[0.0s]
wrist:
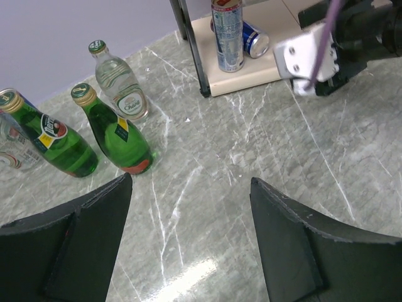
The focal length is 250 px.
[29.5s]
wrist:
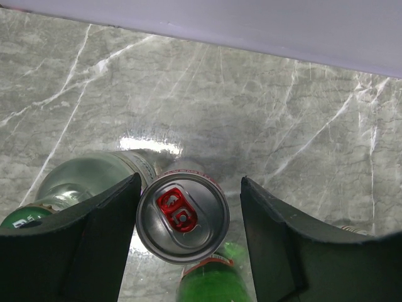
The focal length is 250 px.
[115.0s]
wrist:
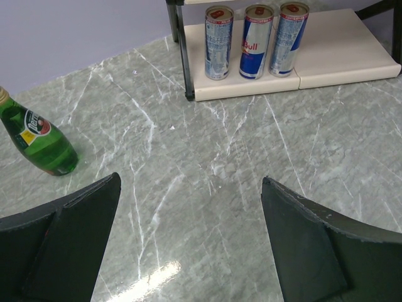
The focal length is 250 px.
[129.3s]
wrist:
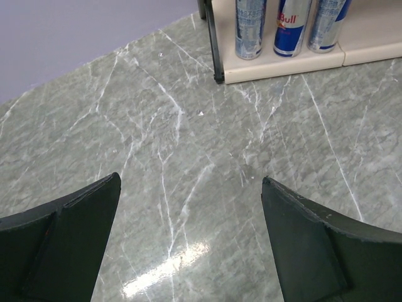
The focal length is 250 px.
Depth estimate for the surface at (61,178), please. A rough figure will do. 45 centimetres
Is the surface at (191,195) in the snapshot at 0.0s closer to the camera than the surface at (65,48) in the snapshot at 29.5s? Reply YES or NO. NO
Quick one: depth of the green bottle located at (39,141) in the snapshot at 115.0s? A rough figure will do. 37 centimetres
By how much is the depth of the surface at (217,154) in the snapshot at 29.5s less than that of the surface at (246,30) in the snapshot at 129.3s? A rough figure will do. 16 centimetres
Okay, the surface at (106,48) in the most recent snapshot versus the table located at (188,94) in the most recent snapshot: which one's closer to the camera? the table located at (188,94) in the most recent snapshot
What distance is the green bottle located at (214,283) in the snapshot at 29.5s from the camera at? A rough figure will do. 21 centimetres
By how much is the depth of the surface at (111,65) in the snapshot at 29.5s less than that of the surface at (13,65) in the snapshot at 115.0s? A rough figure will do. 27 centimetres
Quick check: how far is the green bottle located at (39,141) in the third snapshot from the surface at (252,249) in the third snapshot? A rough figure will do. 37 centimetres
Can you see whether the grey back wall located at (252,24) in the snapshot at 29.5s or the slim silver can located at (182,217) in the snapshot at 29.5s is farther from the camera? the grey back wall
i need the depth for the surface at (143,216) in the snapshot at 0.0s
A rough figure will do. 40 centimetres
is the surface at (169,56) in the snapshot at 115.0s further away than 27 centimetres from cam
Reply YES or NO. YES
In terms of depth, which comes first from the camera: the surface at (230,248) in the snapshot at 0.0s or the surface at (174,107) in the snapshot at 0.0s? the surface at (230,248) in the snapshot at 0.0s
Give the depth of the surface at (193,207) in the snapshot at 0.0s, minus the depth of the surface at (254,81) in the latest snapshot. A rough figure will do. -10 centimetres
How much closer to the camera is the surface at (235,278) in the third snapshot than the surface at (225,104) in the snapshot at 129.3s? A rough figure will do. 12 centimetres
